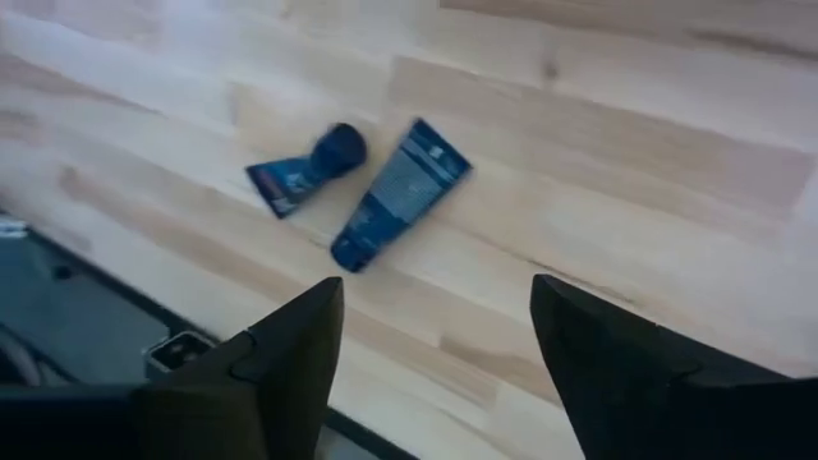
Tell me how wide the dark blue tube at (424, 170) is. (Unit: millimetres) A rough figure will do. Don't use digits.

thirty-seven millimetres

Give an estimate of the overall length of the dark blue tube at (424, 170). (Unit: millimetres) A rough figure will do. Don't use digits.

one hundred two millimetres

